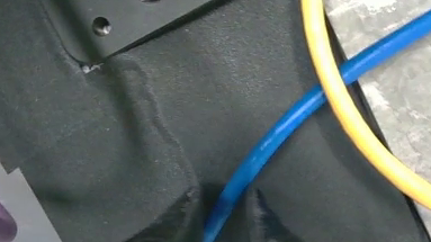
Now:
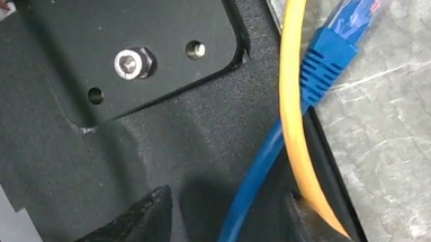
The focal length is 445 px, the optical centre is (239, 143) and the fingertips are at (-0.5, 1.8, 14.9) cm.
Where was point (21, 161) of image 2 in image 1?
[14, 113]
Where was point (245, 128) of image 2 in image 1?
[265, 53]
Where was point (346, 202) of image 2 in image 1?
[371, 123]
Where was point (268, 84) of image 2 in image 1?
[285, 4]
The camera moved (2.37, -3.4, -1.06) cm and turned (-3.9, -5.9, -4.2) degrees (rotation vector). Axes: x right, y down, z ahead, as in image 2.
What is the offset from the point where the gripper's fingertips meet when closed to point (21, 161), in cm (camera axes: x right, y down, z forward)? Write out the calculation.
Same point in image 1: (14, 113)
Lens distortion: small
With the camera's turn undone = (14, 113) rotated by (3.9, 5.9, 4.2) degrees = (71, 70)
Disparity in y = 70 - 161 = -91 px
Pixels from centre = 70 - 143 = -73 px
Depth = (focal length * move down - pixels from centre * move ahead) / disparity = (445 * (-3.4) - (-73) * (-1.06)) / (-91) = (-1513 - 77.38) / (-91) = -1590.38 / (-91) = 17.5 cm
Right of the camera = (x - centre x) * depth / focal length = (21 - 239) * 17.5 / 445 = -8.6 cm
Down from the camera = (y - centre y) * depth / focal length = (161 - 143) * 17.5 / 445 = 0.7 cm
Offset = (right, down, depth) - fingertips = (-8.6, 0.7, 17.5) - (-0.5, 1.8, 14.9) = (-8.1, -1.1, 2.6) cm
Between the fingers? no
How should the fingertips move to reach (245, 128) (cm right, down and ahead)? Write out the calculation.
Same point in image 1: (265, 53)
Lens distortion: small
With the camera's turn undone = (265, 53) rotated by (3.9, 5.9, 4.2) degrees = (320, 24)
Disparity in y = 24 - 128 = -104 px
Pixels from centre = 24 - 143 = -119 px
Depth = (focal length * move down - pixels from centre * move ahead) / disparity = (445 * (-3.4) - (-119) * (-1.06)) / (-104) = (-1513 - 126.14) / (-104) = -1639.14 / (-104) = 15.8 cm
Right of the camera = (x - centre x) * depth / focal length = (245 - 239) * 15.8 / 445 = 0.2 cm
Down from the camera = (y - centre y) * depth / focal length = (128 - 143) * 15.8 / 445 = -0.5 cm
Offset = (right, down, depth) - fingertips = (0.2, -0.5, 15.8) - (-0.5, 1.8, 14.9) = (0.7, -2.3, 0.9) cm
Between the fingers? no
